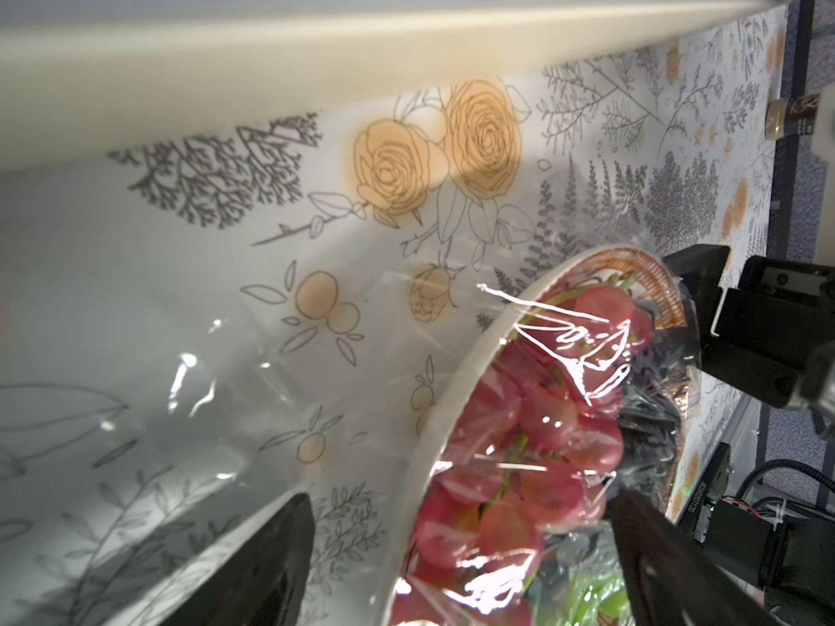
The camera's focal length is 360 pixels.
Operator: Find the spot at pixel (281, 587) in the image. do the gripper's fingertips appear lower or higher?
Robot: Higher
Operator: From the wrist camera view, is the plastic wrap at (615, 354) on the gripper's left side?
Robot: No
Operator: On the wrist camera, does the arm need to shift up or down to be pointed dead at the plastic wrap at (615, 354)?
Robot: Up
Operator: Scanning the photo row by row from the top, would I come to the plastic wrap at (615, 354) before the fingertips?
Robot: Yes
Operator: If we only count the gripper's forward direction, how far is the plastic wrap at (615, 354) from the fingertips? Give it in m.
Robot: ~0.037m
